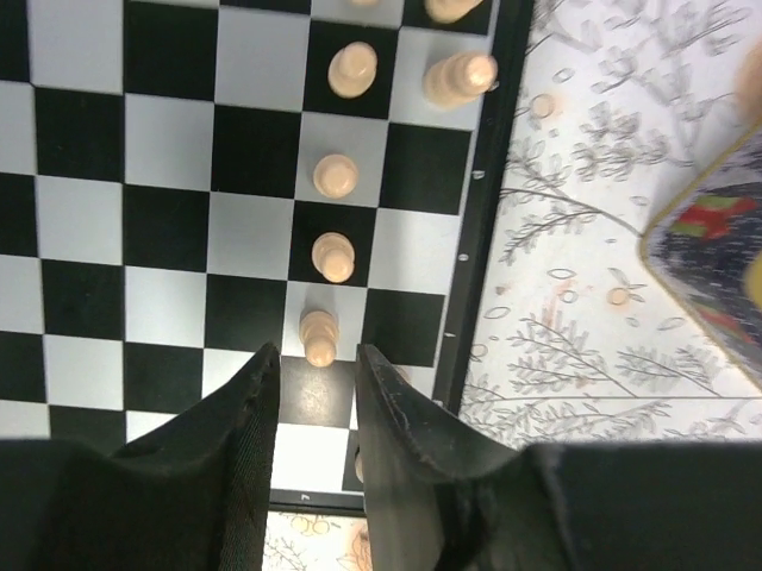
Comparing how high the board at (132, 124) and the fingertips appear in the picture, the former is higher.
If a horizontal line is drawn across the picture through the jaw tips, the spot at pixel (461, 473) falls below it.
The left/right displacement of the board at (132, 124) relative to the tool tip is 3 inches to the left.
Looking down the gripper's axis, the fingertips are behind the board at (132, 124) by 3 inches.
